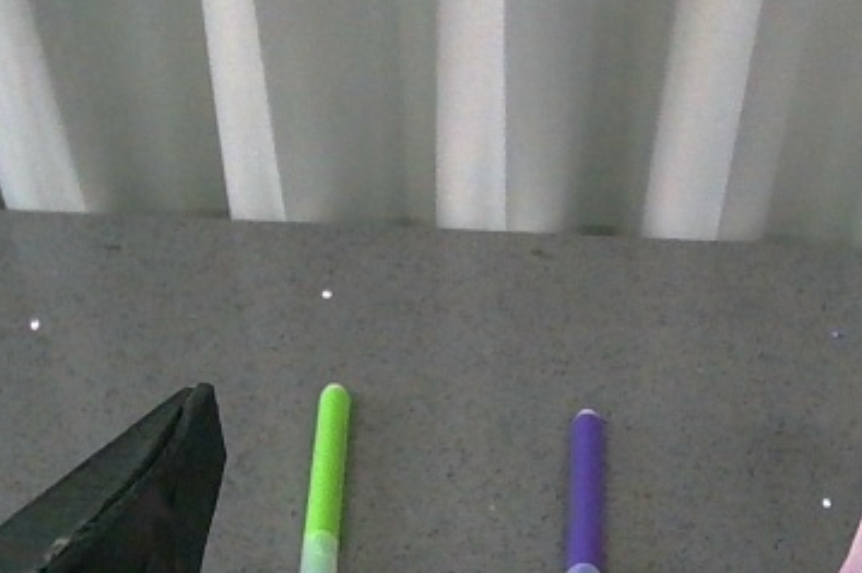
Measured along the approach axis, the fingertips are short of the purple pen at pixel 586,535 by 8.9 in.
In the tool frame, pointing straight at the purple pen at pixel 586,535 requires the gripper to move down.
